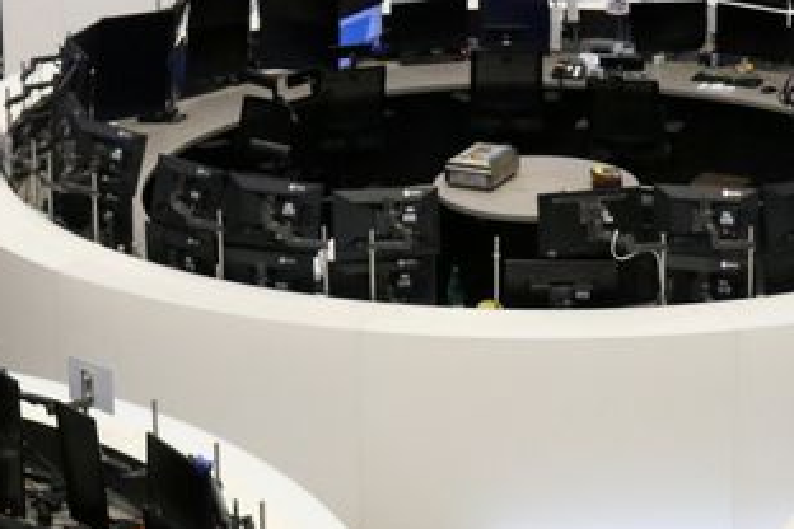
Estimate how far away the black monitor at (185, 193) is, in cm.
1007.8
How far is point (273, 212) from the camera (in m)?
9.92
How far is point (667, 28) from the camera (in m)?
13.12
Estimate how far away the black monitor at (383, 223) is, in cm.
985.2
